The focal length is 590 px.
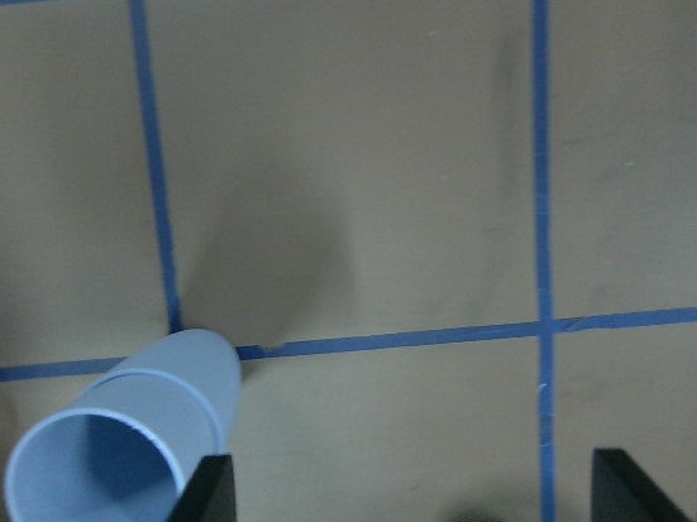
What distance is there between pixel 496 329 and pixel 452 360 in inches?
1.45

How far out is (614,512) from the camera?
0.430 ft

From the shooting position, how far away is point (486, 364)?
1.311ft

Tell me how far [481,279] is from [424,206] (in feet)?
0.20

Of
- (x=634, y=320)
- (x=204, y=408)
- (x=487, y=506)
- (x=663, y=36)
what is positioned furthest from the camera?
(x=487, y=506)

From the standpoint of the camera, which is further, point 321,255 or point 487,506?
point 487,506

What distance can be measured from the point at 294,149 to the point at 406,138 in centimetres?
7.2

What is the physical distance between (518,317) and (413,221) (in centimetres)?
9.7

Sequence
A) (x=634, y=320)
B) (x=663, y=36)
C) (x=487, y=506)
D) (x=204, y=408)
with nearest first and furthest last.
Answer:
1. (x=204, y=408)
2. (x=663, y=36)
3. (x=634, y=320)
4. (x=487, y=506)

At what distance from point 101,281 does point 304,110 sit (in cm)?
17.5

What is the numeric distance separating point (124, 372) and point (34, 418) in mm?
151

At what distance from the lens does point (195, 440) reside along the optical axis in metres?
0.29

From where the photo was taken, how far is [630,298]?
38.9 cm

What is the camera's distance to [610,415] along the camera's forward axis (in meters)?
0.41

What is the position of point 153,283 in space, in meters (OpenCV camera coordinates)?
(-0.129, 0.015, 0.394)

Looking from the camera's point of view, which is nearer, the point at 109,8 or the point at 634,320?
the point at 109,8

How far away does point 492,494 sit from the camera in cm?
41.8

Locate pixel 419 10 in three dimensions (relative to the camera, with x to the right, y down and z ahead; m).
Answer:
(0.043, -0.154, 0.357)

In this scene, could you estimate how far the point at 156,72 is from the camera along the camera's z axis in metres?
0.37

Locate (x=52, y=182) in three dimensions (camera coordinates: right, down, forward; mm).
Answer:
(-190, -50, 383)

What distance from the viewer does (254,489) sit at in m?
0.42

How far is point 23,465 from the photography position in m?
0.28

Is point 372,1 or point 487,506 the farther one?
point 487,506
